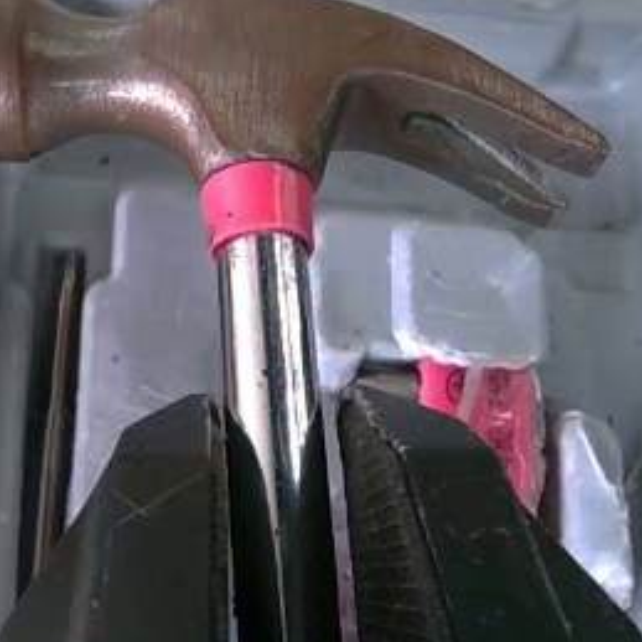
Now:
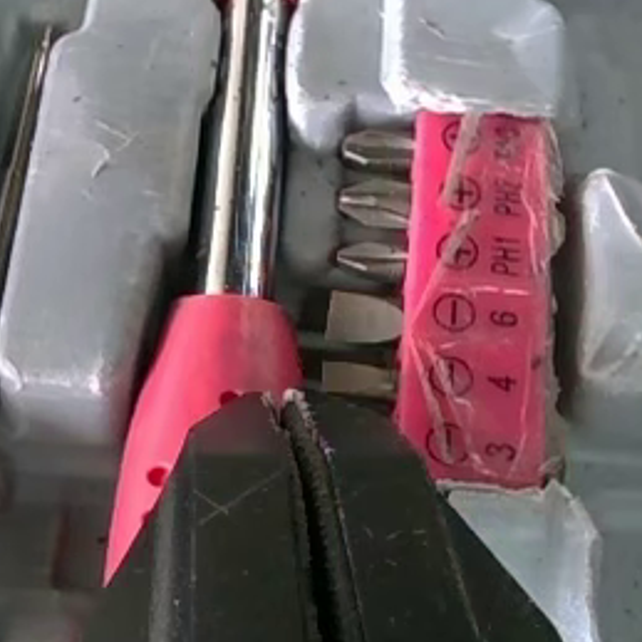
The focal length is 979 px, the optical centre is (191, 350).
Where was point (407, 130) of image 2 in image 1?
[411, 371]
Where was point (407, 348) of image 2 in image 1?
hidden
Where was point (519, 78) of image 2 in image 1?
[509, 329]
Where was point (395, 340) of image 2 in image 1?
hidden
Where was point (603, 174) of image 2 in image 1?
[575, 417]
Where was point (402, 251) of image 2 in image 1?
hidden
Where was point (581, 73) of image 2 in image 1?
[549, 292]
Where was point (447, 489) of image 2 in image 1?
out of view
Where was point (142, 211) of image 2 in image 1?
hidden
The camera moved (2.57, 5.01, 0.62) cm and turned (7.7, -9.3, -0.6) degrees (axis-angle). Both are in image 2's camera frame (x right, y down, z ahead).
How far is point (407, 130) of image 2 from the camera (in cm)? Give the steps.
Same point in image 1: (411, 371)
Lens distortion: small
Corrected for the turn = (411, 371) rotated by (-7.7, 9.3, 0.6) degrees = (589, 512)
Parallax in y = 512 - 130 = 382 px
Pixels from centre = 512 - 350 = 162 px
Depth = (focal length × move down - pixels from centre × move ahead) / parallax = (979 × 5.01 - 162 × 0.62) / 382 = (4904.79 - 100.44) / 382 = 4804.35 / 382 = 12.6 cm
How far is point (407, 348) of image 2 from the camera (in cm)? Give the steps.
Same point in image 1: hidden, so can't triangulate
Depth ≈ 11.2 cm
